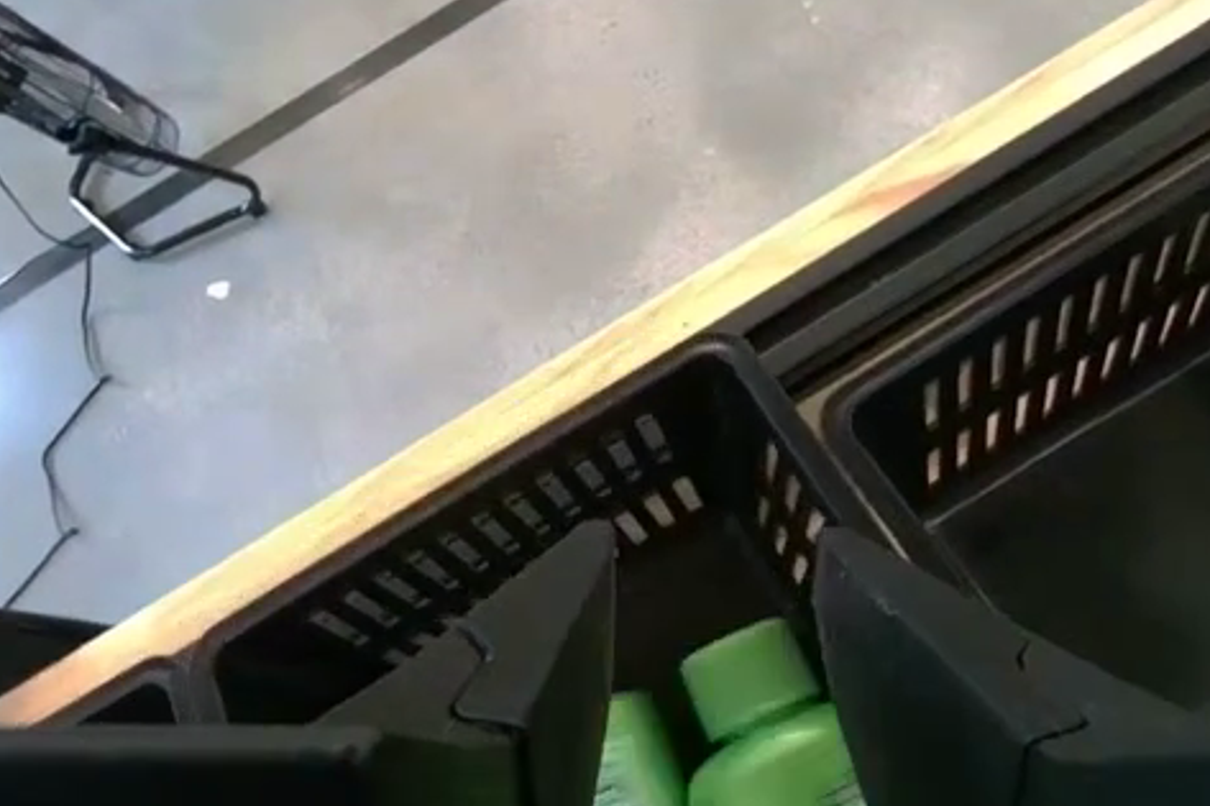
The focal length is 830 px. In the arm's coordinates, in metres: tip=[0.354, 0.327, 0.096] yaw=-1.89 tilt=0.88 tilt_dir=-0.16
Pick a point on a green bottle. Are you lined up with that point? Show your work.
Green bottle: pixel (776, 804)
Going straight down, the gripper lands at: (743, 660)
Offset right in the image ≈ 0.004 m
Offset up in the image ≈ -0.024 m
Image right, in the arm's axes = (cos(yaw), sin(yaw)) = (cos(-1.89), sin(-1.89)) = (-0.314, -0.949)
Image up, in the arm's axes = (-sin(yaw), cos(yaw)) = (0.949, -0.314)
Move = offset right × image right + offset up × image up = 0.004 × (-0.314, -0.949) + (-0.024) × (0.949, -0.314) = (-0.024, 0.004) m
Target = tip + move = (0.354, 0.327) + (-0.024, 0.004) = (0.330, 0.331) m
Length of the move = √((-0.024)² + 0.004²) = 0.024 m
Lined up (within 0.02 m)? 0.024 ≥ 0.02, so no
